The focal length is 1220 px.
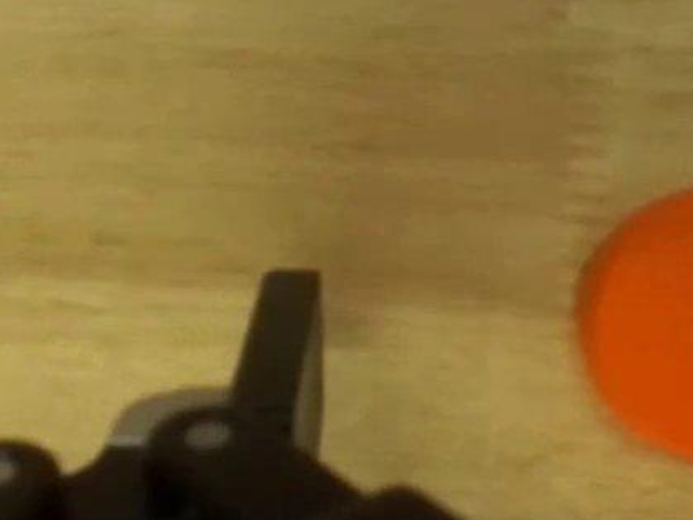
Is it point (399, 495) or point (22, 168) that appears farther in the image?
point (22, 168)

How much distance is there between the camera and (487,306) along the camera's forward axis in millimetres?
170

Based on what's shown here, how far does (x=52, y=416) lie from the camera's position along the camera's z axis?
0.573 ft

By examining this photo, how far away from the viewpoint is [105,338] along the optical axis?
173mm

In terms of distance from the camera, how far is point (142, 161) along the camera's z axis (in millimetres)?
170

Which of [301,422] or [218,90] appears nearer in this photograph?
[301,422]

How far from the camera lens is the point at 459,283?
0.170 meters

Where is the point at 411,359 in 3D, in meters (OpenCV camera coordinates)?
(0.009, 0.014, 0.171)

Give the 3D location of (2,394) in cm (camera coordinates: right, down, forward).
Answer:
(-4.8, 1.8, 17.5)

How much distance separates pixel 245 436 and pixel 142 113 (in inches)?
2.61

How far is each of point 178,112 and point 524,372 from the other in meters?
0.060

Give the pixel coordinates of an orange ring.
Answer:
[658, 351]

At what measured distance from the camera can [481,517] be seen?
173mm

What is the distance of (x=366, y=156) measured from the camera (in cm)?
16.8

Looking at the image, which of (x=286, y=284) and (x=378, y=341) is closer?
(x=286, y=284)

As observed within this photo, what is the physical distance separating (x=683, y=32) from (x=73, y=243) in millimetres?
89

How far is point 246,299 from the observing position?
6.75 inches

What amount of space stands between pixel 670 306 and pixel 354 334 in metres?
0.043
